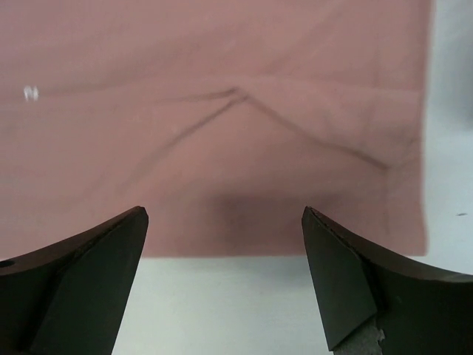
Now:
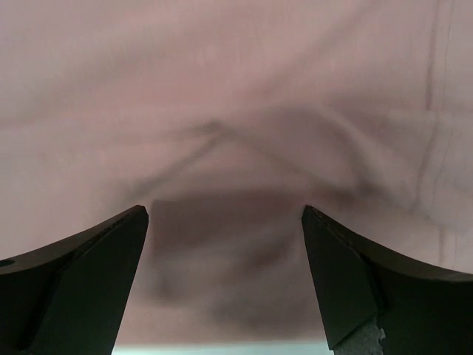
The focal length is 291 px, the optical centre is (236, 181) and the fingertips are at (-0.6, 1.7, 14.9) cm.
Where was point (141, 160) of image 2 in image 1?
[182, 113]
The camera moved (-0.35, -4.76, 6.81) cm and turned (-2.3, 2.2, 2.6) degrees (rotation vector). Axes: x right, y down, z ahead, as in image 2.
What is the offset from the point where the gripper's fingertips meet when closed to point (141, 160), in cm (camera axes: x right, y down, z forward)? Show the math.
Same point in image 1: (182, 113)
Lens distortion: small
Corrected for the turn = (182, 113) rotated by (2.3, -2.2, -2.6) degrees = (166, 103)
Shift in y = 103 − 160 = -57 px
Pixels from centre = 103 − 181 = -78 px
Depth = (focal length × move down − pixels from centre × move ahead) ÷ shift = (291 × (-4.76) − (-78) × 6.81) ÷ (-57) = (-1385.16 − (-531.18)) ÷ (-57) = -853.98 ÷ (-57) = 15.0 cm
Right of the camera = (x − centre x) × depth ÷ focal length = (141 − 236) × 15.0 ÷ 291 = -4.9 cm
Down from the camera = (y − centre y) × depth ÷ focal length = (160 − 181) × 15.0 ÷ 291 = -1.1 cm
From the fingertips = (right, down, depth) − fingertips = (-4.9, -1.1, 15.0) − (-0.6, 1.7, 14.9) = (-4.3, -2.8, 0.1) cm
Between the fingers? no
